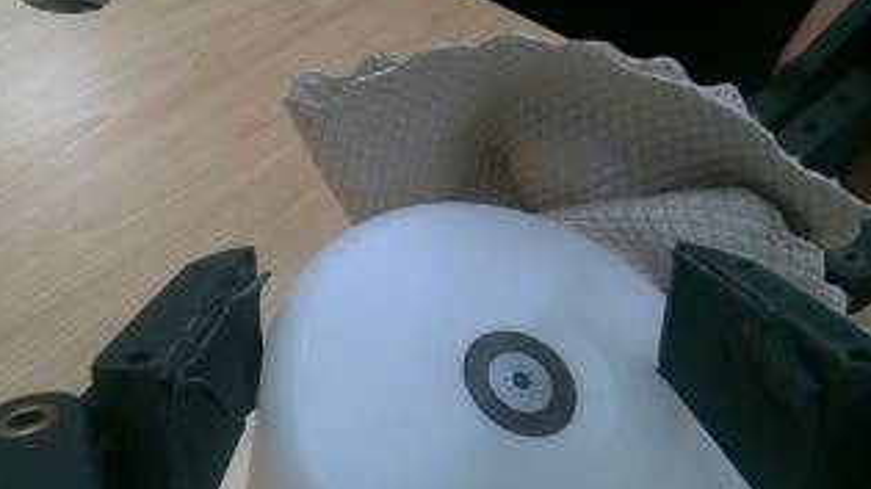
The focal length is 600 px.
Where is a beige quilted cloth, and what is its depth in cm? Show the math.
Position in the image: (568, 131)
Endpoints: (287, 88), (867, 218)
Size in the image = sqrt((867 - 287)^2 + (218 - 88)^2) = 594 px
Physical size: about 12.3 cm
Depth = focal length * physical size / size in the image = 600 * 12.3 / 594 = 12.4 cm
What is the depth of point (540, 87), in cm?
12.5
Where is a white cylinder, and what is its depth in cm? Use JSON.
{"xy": [482, 448], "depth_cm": 7.4}
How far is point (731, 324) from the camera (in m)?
0.076
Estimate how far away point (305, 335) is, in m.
0.080
